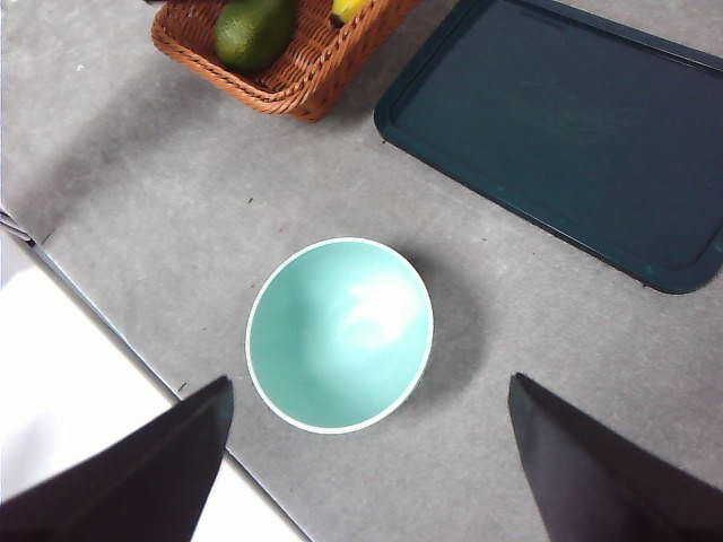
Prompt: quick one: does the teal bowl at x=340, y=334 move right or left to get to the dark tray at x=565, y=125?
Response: right

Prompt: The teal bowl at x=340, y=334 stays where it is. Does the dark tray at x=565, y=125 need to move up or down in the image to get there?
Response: down

